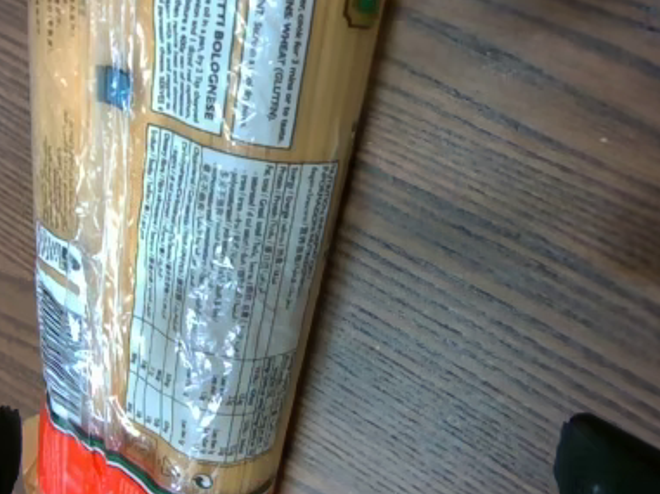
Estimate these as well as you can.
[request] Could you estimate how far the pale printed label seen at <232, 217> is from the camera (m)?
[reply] Approx. 0.116 m
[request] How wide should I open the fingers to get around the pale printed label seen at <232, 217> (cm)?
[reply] Approx. 4.1 cm
